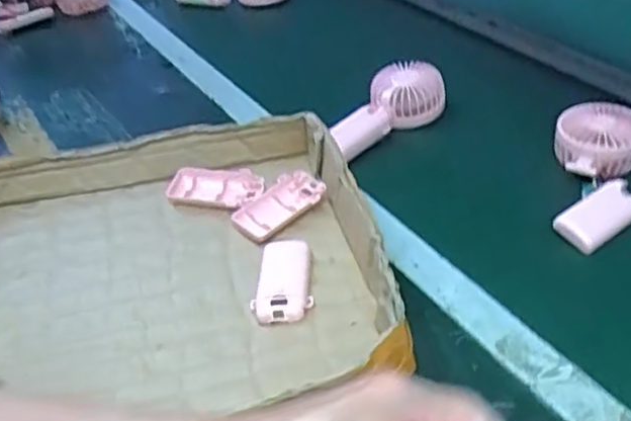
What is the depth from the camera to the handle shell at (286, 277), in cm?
55.7
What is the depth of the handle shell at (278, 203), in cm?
63.7
